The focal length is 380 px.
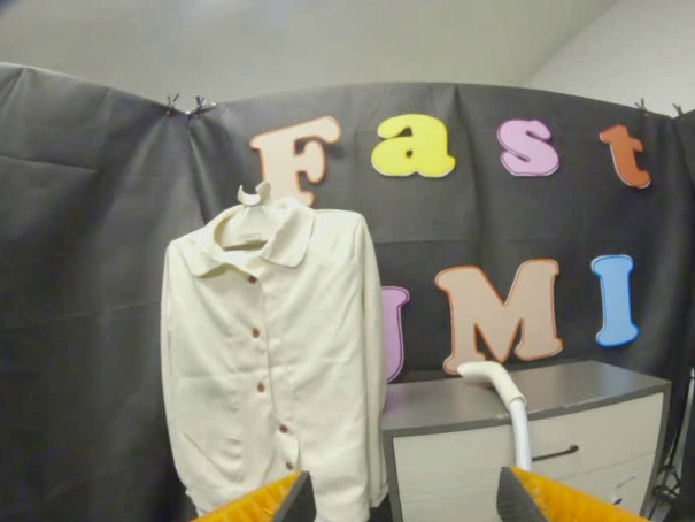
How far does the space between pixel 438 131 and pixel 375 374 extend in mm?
813

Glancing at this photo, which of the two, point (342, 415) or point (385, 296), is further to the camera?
point (385, 296)

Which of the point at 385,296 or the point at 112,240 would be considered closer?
the point at 112,240

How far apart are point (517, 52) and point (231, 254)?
199.8cm

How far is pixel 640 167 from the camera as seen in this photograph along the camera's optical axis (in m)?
0.955

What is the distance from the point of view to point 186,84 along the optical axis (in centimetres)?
119.7

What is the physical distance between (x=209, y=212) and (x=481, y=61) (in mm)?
1487

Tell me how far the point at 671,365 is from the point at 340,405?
1076 mm

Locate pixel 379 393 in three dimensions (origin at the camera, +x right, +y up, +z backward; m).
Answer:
(0.049, -0.246, -0.575)

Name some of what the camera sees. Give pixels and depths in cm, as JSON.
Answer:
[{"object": "grey cabinet", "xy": [469, 415], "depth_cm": 50.8}, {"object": "cream button-up jacket", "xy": [271, 355], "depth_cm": 59.2}]

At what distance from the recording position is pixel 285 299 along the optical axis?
61.5 cm

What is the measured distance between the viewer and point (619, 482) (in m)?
0.420

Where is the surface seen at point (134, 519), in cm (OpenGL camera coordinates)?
(-51.3, -59.2, -53.1)

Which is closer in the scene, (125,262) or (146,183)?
(125,262)

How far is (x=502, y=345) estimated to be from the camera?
0.897 m

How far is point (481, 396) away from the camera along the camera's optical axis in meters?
0.607

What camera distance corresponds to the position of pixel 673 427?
2.656ft

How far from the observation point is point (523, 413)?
1.511 feet
